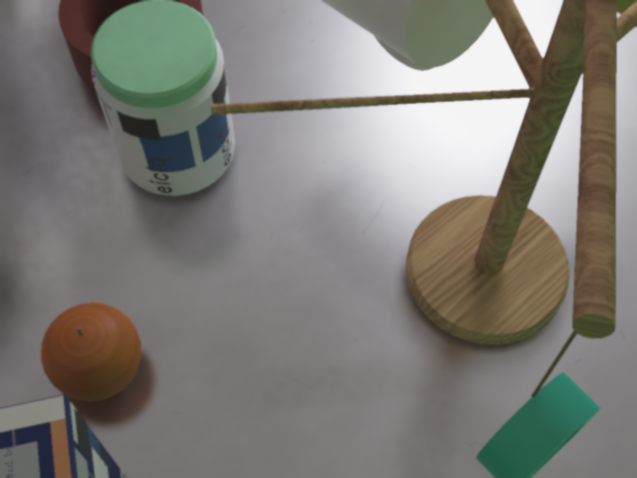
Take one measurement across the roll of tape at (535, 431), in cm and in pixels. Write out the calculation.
True size: about 2.0 cm
Edges: (516, 412), (556, 452)
Size in pixels = sqrt((556 - 516)^2 + (452 - 412)^2) = 57 px
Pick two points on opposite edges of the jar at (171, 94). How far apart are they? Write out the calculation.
True size: about 8.2 cm
Edges: (106, 117), (225, 77)
Size in pixels = sqrt((225 - 106)^2 + (117 - 77)^2) = 126 px
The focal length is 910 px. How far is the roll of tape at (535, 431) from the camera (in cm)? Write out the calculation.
Depth = focal length * true size / size in pixels = 910 * 2.0 / 57 = 31.9 cm
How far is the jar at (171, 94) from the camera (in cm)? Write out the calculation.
Depth = focal length * true size / size in pixels = 910 * 8.2 / 126 = 59.2 cm
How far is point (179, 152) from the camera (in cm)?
61.5
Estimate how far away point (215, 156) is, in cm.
64.5
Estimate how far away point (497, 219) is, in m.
0.56
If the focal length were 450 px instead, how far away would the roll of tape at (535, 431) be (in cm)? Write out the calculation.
Depth = focal length * true size / size in pixels = 450 * 2.0 / 57 = 15.8 cm
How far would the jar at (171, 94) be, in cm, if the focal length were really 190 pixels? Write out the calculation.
Depth = focal length * true size / size in pixels = 190 * 8.2 / 126 = 12.4 cm
